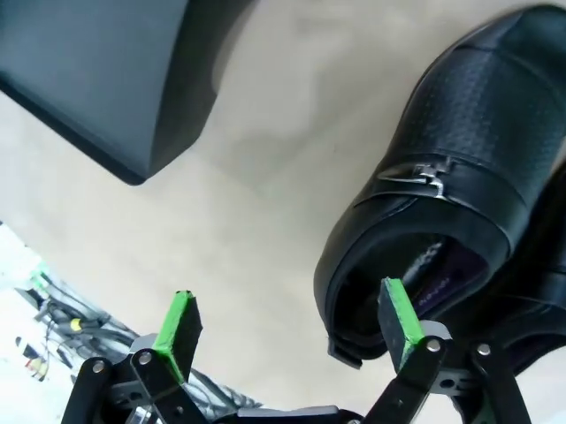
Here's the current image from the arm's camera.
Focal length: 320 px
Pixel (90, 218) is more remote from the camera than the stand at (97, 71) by 16.3 cm.
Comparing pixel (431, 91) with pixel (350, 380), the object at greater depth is pixel (350, 380).
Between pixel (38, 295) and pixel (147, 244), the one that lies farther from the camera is pixel (38, 295).
